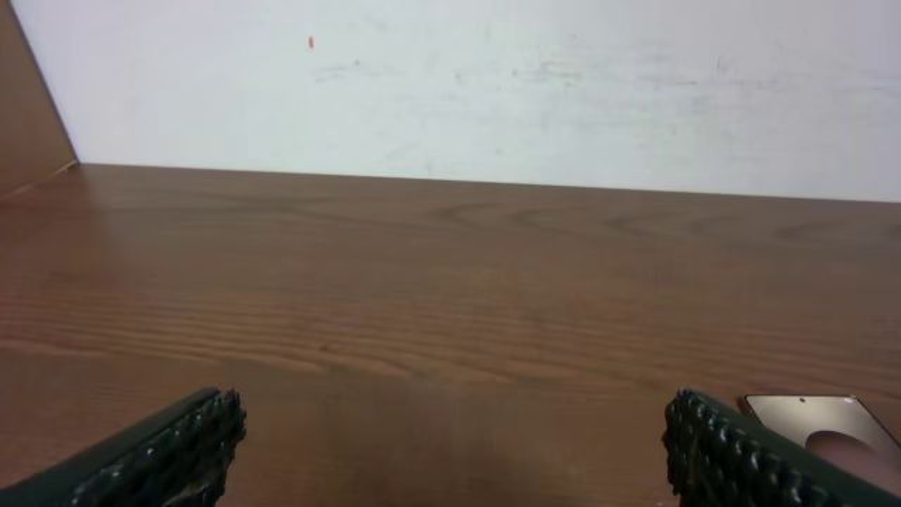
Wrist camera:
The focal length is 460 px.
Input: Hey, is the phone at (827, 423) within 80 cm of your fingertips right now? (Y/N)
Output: Y
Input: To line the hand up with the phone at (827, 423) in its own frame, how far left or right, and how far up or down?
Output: 23.8 cm to the right and 15.1 cm down
